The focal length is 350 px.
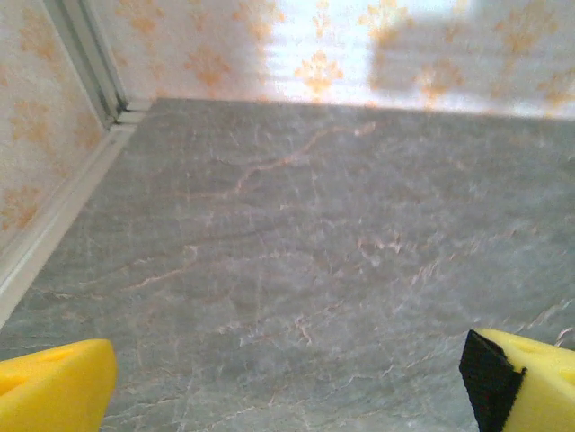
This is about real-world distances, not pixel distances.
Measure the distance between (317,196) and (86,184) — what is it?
0.795 feet

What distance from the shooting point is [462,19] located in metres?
0.370

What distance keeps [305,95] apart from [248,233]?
23.2cm

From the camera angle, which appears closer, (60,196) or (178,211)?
(178,211)

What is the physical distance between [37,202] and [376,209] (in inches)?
14.84

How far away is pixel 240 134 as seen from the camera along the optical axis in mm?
416

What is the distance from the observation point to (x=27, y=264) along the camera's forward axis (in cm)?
30.4

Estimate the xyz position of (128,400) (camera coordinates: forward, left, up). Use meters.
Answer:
(0.228, 0.101, -0.120)

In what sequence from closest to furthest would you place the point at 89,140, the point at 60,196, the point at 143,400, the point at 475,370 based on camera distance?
1. the point at 475,370
2. the point at 143,400
3. the point at 60,196
4. the point at 89,140

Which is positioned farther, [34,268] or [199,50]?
[199,50]

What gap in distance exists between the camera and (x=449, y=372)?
0.236 metres

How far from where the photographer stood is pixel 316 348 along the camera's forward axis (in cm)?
24.8

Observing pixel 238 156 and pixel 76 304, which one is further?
pixel 238 156

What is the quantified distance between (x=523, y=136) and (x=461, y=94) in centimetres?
8.5

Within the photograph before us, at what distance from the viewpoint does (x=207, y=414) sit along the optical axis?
22.2cm

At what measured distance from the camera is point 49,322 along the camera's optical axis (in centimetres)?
26.5

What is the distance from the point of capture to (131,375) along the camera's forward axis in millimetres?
238

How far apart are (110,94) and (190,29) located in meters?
0.150

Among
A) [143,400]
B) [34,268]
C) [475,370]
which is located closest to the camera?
[475,370]

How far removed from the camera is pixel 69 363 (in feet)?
0.247

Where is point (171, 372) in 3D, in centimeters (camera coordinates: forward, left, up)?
(23.9, 7.6, -10.6)

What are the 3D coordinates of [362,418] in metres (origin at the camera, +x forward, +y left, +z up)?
(0.219, -0.050, -0.125)

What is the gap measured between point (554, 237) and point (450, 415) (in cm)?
19.3
